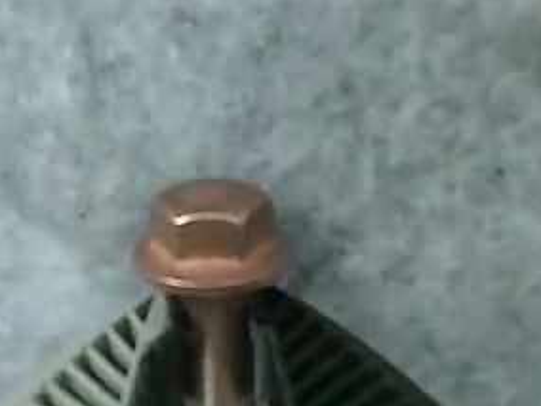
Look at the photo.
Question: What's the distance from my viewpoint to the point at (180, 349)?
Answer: 4.5 inches

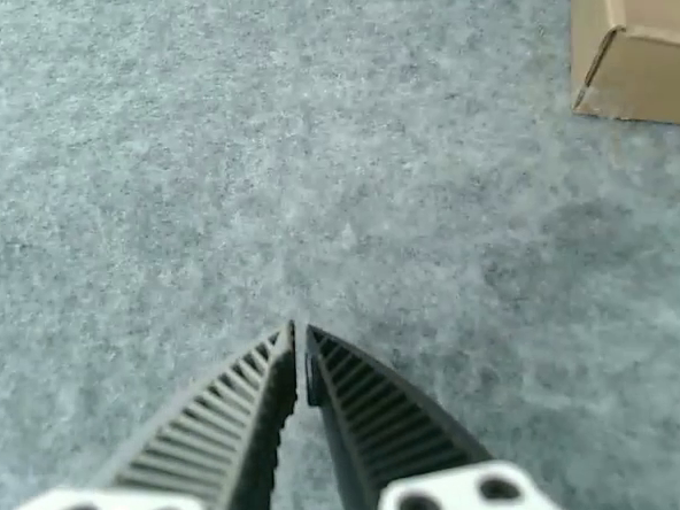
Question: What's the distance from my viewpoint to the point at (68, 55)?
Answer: 8.9 inches

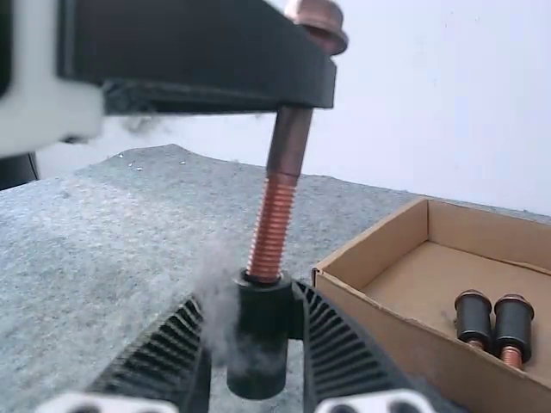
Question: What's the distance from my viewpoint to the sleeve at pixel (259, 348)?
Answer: 4.2 inches

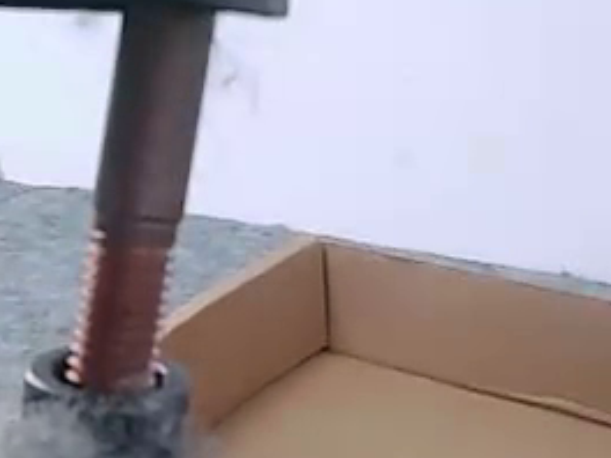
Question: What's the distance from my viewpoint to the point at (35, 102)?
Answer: 19.5 inches

